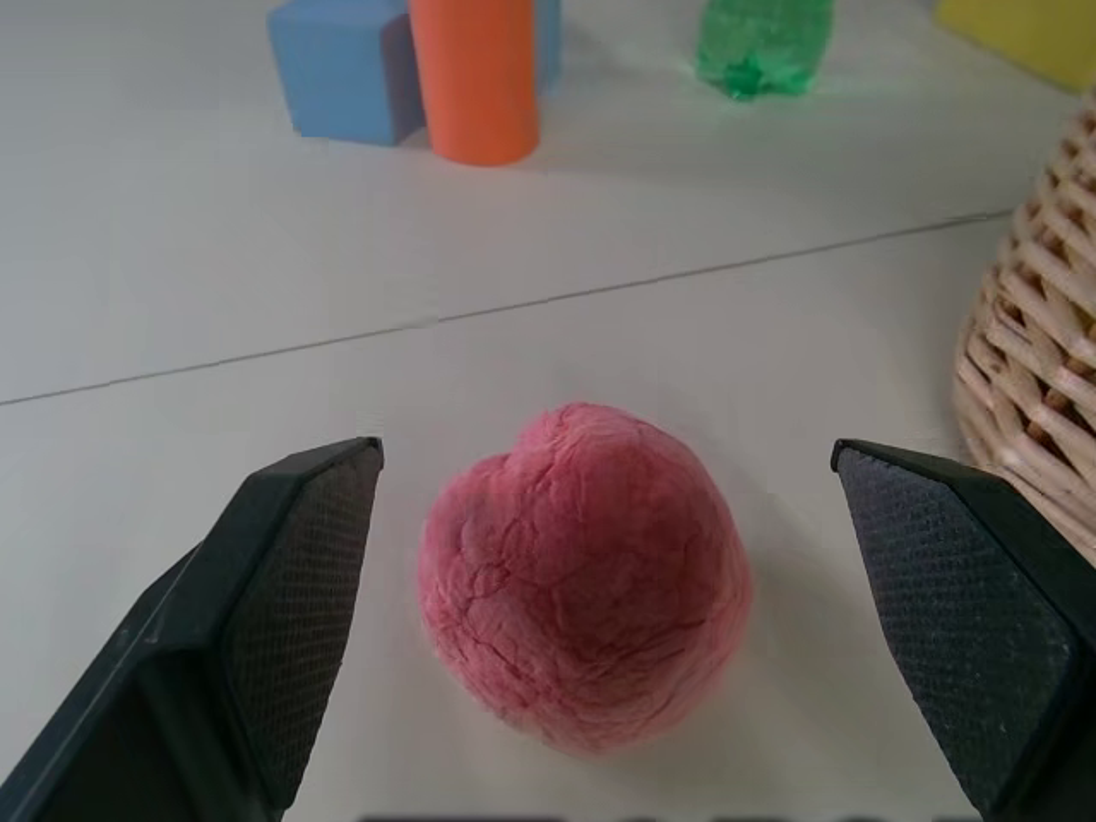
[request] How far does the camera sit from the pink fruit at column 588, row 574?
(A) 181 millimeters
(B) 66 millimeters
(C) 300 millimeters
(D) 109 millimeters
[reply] D
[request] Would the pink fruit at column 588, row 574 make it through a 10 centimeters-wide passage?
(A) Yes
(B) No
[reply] A
